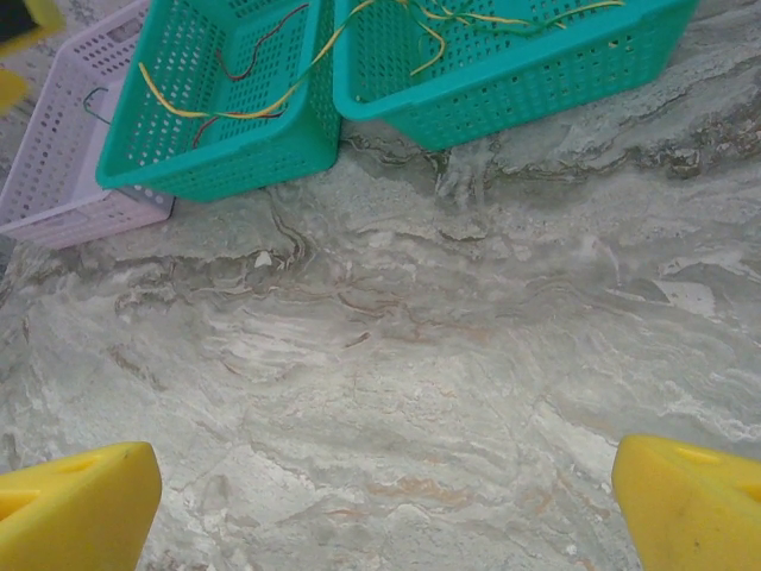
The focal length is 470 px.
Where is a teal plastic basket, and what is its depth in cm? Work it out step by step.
Location: (495, 82)
Endpoints: (335, 74), (658, 74)
Size in pixels = 658 - 335 = 323 px
Actual size ≈ 23.7 cm
Depth = focal length · actual size / size in pixels = 470 · 23.7 / 323 = 34.5 cm
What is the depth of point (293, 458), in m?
0.376
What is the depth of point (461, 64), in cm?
43.9
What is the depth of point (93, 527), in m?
0.075
